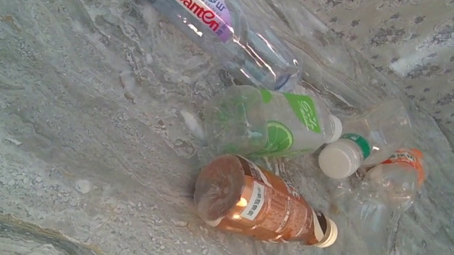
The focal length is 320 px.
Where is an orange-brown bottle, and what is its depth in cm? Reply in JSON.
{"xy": [240, 199], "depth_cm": 22.6}
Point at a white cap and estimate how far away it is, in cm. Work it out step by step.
Pixel: (341, 158)
Endpoints: (325, 173), (356, 143)
Apparent size = √((356 − 325)² + (173 − 143)²) = 43 px
Physical size ≈ 4.7 cm
Distance from the camera = focal length × physical size / apparent size = 320 × 4.7 / 43 = 35.0 cm
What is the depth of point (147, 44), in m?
0.286
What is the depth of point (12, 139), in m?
0.209
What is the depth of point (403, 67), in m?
0.560
